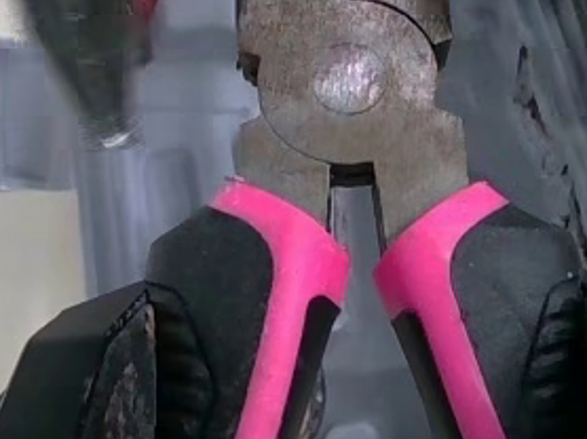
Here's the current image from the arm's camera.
1. In three-dimensional space, how far apart are the pliers at (345, 30) and point (79, 224)? Tell me briefly.
The actual distance between the pliers at (345, 30) and point (79, 224) is close to 0.116 m.
2. Point (129, 7) is how far from the camera? Tell me briefly.
The estimated depth of point (129, 7) from the camera is 0.109 m.
3. The pliers at (345, 30) — depth? Tell me briefly.
Seen from the camera, the pliers at (345, 30) lies at a depth of 0.103 m.
4. Is point (108, 372) in excess of 0.1 m from the lens? Reply YES or NO.
NO
5. camera distance: point (79, 224) less than point (298, 378)? Reply YES or NO.
NO
6. For the log: distance between point (108, 372) and point (129, 7)? Tell me briefly.
Straight-line distance, point (108, 372) to point (129, 7): 0.052 m.
7. Answer this for the image: point (537, 22) closer to the camera than point (402, 167)? Reply YES or NO.
NO
